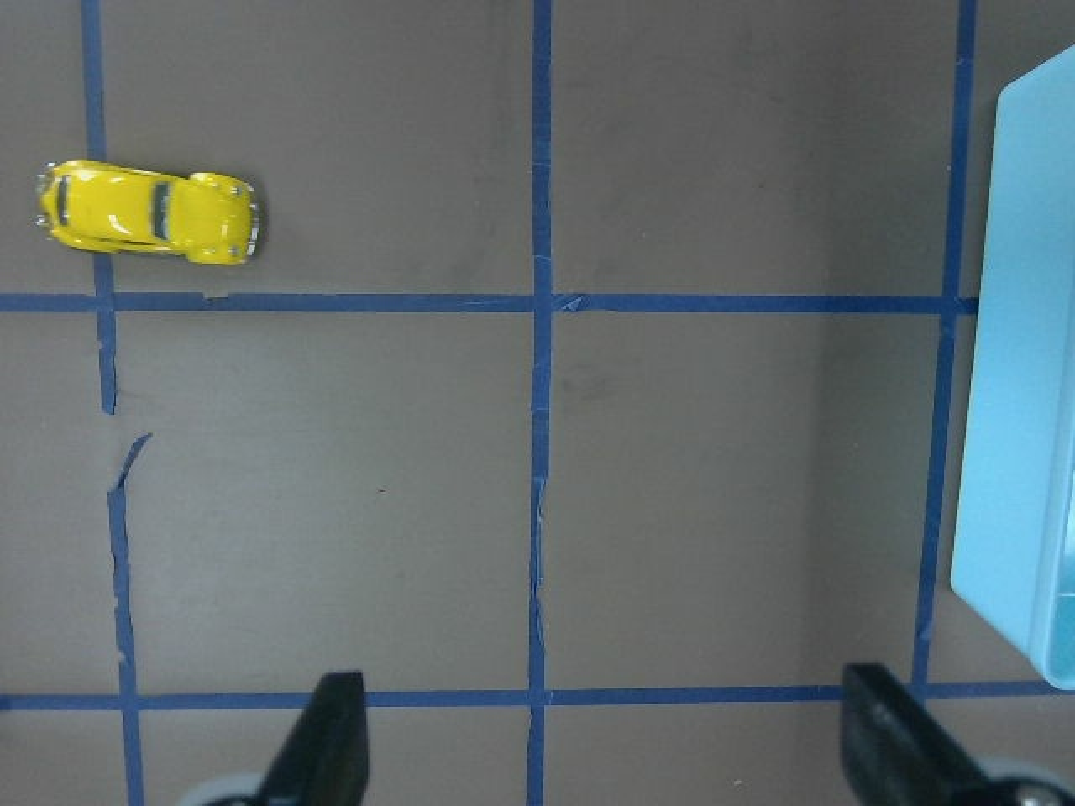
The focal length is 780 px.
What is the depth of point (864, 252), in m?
0.450
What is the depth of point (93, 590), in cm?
46.0
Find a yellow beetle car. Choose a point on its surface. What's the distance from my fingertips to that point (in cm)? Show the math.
Where the fingertips would meet: at (600, 689), depth ≈ 16.0 cm
Yellow beetle car: at (98, 205), depth ≈ 40.1 cm
Ahead = object depth − fingertip depth = 40.1 − 16.0 = 24.1 cm
Right of the fingertips ≈ -24.3 cm
Down from the fingertips ≈ -16.0 cm
Straight-line distance = √(ahead² + right² + down²) = √(24.1² + (-24.3)² + (-16.0)²) = 37.8 cm
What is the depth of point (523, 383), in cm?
45.3
